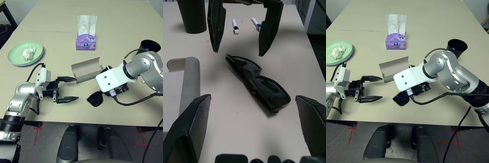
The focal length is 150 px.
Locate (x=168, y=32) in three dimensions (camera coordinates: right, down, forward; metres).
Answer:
(-0.218, -0.140, 0.411)

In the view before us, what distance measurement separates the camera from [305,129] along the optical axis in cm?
9.9

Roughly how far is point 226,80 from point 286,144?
0.437 ft

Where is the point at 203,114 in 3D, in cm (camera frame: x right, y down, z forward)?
(-2.9, 2.3, 10.2)

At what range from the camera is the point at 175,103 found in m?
0.207

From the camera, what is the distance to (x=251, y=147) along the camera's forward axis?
15.7cm

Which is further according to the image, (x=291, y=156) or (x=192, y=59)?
(x=192, y=59)

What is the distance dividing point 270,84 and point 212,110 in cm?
9.1

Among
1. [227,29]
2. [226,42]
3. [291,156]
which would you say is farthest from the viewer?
[227,29]

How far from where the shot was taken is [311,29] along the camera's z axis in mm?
2015

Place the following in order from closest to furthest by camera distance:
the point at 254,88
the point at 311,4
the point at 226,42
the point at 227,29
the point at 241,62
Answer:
the point at 254,88, the point at 241,62, the point at 226,42, the point at 227,29, the point at 311,4

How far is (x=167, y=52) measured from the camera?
31.9cm

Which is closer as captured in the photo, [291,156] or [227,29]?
[291,156]

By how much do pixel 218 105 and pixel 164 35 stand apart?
0.995 ft

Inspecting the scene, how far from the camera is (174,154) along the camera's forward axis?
6.6cm

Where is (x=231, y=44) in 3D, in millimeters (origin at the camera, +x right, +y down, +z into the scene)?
(-31, -88, 350)

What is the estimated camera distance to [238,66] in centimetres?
25.5

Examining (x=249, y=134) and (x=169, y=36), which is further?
(x=169, y=36)

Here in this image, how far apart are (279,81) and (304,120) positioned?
0.146 metres

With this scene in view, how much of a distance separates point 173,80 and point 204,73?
54 millimetres

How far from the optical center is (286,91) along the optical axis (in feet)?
0.734

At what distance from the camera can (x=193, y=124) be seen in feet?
0.265

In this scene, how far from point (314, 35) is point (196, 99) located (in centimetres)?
228.6
